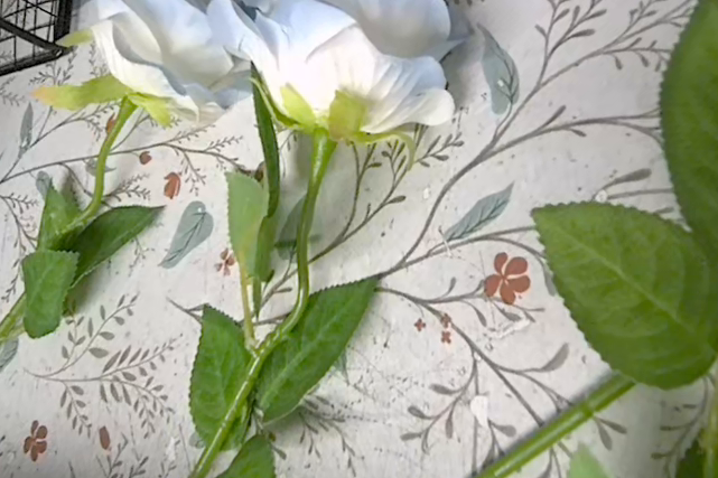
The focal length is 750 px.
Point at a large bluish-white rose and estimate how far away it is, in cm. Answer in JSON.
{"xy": [347, 44], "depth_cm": 23.1}
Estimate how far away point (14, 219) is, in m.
0.392
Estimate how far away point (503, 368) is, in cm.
23.7
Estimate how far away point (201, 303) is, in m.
0.311
